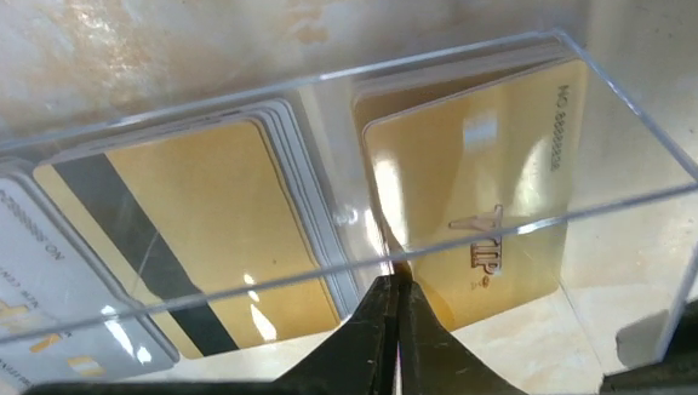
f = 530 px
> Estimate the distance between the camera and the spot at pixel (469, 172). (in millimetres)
133 mm
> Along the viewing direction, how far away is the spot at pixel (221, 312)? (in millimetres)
169 mm
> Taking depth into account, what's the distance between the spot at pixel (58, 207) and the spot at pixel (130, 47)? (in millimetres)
49 mm
